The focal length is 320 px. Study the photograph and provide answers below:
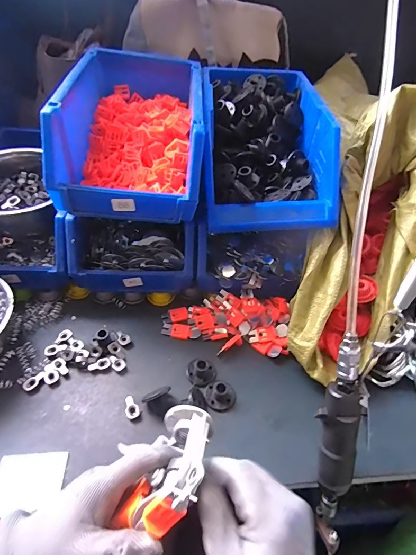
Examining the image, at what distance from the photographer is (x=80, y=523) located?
0.807 feet

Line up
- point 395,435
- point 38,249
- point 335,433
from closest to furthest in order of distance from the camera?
point 335,433
point 395,435
point 38,249

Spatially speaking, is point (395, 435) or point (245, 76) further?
point (245, 76)

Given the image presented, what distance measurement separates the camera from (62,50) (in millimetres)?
654

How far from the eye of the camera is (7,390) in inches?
17.46

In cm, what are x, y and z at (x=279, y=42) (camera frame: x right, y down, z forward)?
(14.7, -48.6, 66.8)

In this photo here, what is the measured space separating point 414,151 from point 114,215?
46.6cm

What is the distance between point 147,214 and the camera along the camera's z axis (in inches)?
17.76

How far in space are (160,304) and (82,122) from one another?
1.055 feet

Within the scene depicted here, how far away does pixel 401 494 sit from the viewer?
0.592m

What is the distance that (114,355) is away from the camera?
1.614 feet

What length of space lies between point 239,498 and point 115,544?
0.098 m

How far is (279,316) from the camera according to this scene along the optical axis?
54.1 cm

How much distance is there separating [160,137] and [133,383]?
1.281ft

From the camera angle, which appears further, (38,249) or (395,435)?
(38,249)

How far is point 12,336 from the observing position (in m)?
0.498

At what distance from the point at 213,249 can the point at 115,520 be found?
0.420 metres

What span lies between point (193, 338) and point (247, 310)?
102 millimetres

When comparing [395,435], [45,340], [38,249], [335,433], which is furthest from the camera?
[38,249]

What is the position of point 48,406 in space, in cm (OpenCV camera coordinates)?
(-21.6, 17.5, 43.8)

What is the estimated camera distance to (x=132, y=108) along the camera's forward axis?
590 mm

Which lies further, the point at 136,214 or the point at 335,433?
the point at 136,214

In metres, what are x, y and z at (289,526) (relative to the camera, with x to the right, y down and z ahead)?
(0.056, 0.171, 0.222)
